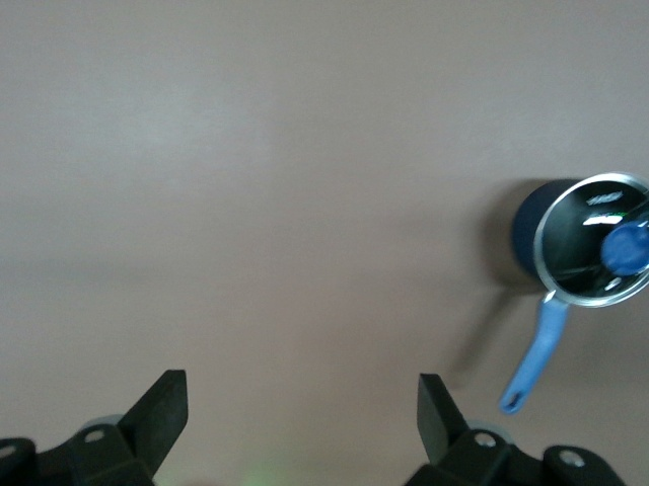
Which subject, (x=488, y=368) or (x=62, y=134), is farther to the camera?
(x=488, y=368)

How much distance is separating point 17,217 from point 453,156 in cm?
64.1

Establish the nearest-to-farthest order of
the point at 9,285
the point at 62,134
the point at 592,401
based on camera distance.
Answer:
the point at 62,134
the point at 9,285
the point at 592,401

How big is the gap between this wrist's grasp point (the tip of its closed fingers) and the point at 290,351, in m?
0.466

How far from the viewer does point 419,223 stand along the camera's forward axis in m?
0.577

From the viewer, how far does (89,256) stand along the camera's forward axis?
0.584 m

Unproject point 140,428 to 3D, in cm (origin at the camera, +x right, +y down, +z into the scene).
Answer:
(-5.5, 5.3, 11.4)

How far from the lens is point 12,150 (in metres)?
0.553

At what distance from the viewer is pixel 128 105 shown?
543mm

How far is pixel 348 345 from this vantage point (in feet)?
2.016

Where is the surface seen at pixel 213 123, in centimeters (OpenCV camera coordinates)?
(-16.0, -17.4, 54.8)

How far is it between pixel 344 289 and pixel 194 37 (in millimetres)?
409

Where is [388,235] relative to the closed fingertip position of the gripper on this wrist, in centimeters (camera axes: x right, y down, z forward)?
(10.0, -8.0, 41.6)

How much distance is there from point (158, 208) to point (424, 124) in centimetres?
39.9

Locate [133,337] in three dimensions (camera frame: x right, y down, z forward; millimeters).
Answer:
(-304, 141, 611)

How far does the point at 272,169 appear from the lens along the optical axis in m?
0.562

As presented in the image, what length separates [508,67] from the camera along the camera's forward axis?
535 mm

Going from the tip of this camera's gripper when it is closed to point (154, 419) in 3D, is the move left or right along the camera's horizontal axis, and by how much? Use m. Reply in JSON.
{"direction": "left", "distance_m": 0.044}

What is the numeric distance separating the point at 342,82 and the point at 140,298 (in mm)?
436

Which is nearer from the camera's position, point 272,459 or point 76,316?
point 76,316

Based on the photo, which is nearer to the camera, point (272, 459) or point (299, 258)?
point (299, 258)

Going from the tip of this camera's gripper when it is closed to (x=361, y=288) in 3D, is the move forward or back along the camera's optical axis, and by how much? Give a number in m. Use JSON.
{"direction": "forward", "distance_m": 0.432}

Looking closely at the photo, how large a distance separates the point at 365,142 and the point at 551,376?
1.555ft

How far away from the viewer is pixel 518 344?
0.616 meters

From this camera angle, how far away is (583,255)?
53.9 centimetres

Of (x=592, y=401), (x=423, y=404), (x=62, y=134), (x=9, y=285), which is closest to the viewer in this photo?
(x=423, y=404)

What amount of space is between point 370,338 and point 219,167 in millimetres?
343
